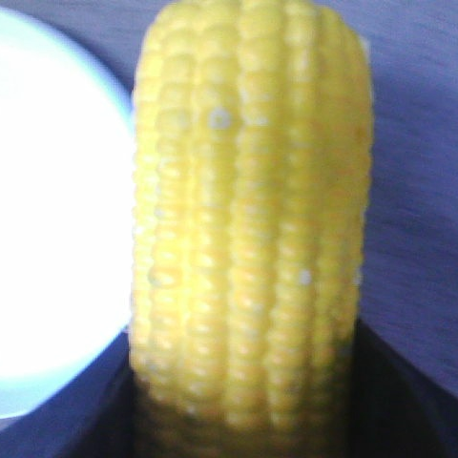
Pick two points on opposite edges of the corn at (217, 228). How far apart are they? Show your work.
Actual span ≈ 4.1 cm
Endpoints: (135, 227), (361, 230)
Apparent span = √((361 − 135)² + (230 − 227)²) = 226 px
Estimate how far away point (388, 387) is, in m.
0.079
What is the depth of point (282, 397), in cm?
7.7
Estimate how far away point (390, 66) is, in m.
0.213
